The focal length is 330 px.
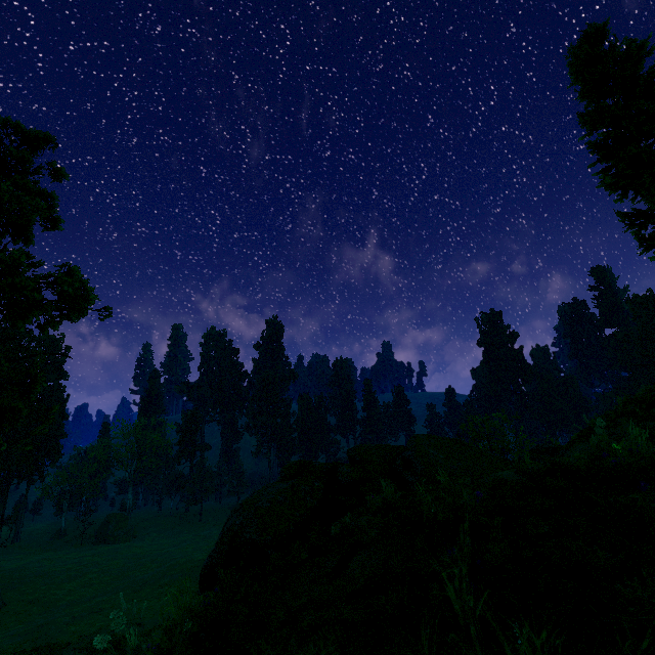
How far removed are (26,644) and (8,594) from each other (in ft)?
65.1

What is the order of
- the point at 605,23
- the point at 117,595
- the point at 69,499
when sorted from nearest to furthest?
the point at 605,23, the point at 117,595, the point at 69,499

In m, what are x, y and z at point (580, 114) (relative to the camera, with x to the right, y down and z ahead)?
(11.84, -9.98, 15.31)

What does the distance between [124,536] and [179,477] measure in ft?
52.4

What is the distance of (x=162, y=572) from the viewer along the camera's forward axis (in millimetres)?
39250

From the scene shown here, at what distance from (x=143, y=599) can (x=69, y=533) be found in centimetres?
5202

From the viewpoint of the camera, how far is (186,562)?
135 feet

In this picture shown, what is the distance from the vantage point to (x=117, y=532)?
64.6 meters

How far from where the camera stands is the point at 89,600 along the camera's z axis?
114 ft

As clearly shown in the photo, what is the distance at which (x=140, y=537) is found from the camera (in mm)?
66062

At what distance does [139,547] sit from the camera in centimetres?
5844

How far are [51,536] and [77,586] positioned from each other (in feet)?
126

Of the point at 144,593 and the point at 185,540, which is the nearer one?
the point at 144,593

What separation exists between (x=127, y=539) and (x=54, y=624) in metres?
42.6

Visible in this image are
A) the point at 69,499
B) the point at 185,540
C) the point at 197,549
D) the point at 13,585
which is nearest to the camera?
the point at 13,585

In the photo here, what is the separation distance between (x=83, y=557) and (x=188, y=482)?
26478mm

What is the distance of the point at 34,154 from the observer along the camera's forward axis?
68.6 feet

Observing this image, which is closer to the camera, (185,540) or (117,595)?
(117,595)

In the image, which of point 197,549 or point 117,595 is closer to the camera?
point 117,595

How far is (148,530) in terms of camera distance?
69438 millimetres

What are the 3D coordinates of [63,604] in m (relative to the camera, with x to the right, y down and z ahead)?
(-27.51, 28.90, 34.19)

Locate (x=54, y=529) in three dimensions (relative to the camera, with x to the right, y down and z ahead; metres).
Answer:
(-60.64, 44.94, 72.81)

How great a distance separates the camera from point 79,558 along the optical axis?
52.1 metres
